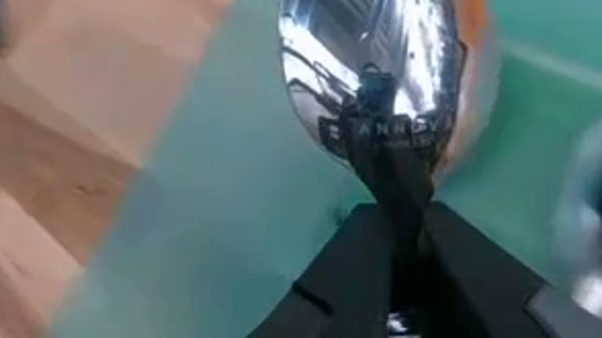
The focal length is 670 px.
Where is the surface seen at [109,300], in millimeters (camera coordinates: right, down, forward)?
(-69, 47, 250)

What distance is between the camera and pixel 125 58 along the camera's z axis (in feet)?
0.921

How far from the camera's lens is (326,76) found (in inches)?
4.34

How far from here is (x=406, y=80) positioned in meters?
0.104

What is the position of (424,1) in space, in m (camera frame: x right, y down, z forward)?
(0.020, -0.027, 0.104)

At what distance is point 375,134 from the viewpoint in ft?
0.347

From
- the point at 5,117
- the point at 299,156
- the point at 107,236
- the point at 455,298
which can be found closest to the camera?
the point at 455,298

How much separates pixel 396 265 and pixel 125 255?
0.601 ft

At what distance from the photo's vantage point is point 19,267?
28.2 cm

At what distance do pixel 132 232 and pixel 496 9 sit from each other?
0.499 ft

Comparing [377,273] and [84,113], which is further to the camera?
[84,113]

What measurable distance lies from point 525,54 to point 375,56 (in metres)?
0.096

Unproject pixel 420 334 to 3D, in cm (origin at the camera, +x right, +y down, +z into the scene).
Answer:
(1.6, 2.2, 9.0)

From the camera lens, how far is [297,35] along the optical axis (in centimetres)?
11.3

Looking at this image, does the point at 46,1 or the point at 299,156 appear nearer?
the point at 299,156

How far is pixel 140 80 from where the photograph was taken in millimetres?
272

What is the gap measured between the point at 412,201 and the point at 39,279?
0.700 ft

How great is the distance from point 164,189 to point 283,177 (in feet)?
0.172

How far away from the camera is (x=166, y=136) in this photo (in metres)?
0.256

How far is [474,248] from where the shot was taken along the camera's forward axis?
0.084 meters

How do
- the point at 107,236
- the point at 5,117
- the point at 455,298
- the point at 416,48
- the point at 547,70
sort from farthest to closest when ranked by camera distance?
the point at 5,117 → the point at 107,236 → the point at 547,70 → the point at 416,48 → the point at 455,298

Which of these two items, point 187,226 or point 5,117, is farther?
point 5,117

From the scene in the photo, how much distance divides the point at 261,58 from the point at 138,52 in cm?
6.5
